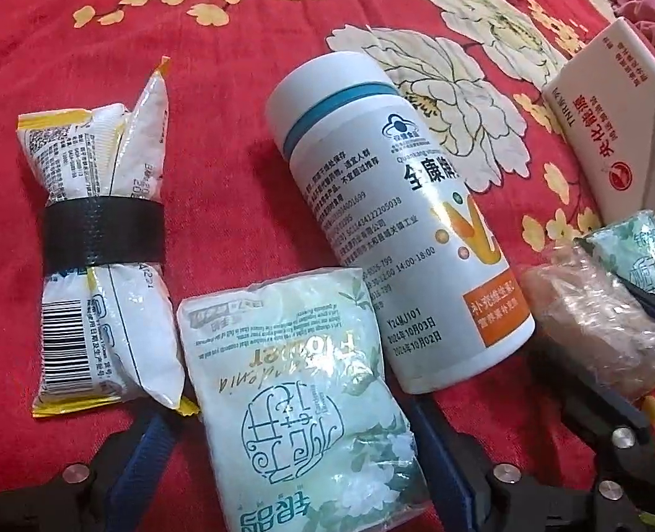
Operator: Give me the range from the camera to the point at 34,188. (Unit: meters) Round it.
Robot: 0.11
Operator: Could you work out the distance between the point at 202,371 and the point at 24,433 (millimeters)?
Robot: 68
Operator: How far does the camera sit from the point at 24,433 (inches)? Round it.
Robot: 3
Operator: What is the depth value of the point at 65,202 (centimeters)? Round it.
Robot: 9
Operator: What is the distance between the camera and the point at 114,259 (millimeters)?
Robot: 90
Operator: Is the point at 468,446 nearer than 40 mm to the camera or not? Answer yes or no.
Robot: No.
